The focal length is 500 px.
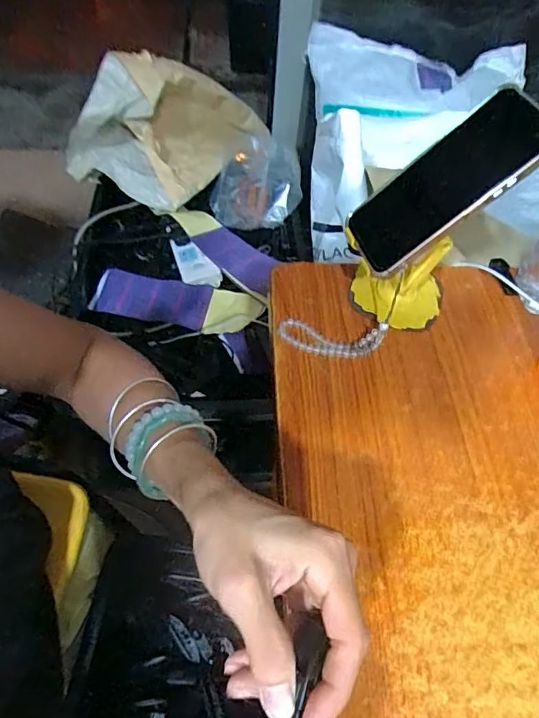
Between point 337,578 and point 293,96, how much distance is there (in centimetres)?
108.0

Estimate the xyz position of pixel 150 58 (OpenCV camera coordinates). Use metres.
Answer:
(-0.239, -0.605, 0.996)

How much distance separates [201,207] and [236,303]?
287 mm

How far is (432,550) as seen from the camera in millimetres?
363

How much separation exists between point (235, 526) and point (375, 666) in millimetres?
166

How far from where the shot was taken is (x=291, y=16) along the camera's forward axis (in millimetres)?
1008

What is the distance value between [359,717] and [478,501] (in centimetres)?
17.4

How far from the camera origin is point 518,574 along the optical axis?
1.174 feet

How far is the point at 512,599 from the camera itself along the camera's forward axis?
34.7 centimetres

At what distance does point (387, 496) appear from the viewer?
0.38 m

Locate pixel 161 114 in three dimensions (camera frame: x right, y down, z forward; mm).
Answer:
(-241, -547, 1111)

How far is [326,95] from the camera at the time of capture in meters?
1.00

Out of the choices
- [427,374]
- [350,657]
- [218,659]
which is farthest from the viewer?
[218,659]

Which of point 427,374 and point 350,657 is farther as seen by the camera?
point 427,374

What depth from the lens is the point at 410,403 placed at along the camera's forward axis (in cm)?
43.7

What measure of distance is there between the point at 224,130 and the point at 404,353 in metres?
0.89

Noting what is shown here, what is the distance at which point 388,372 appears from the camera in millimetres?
452

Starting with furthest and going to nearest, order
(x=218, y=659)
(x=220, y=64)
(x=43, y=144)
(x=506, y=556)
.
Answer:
(x=220, y=64) → (x=43, y=144) → (x=218, y=659) → (x=506, y=556)

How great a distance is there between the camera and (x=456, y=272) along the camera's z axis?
0.53 meters

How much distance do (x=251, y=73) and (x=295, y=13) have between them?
3.580ft

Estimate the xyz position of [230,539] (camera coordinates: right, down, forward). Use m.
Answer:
(-0.018, 0.085, 0.233)

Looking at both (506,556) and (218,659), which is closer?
(506,556)

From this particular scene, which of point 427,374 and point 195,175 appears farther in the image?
point 195,175
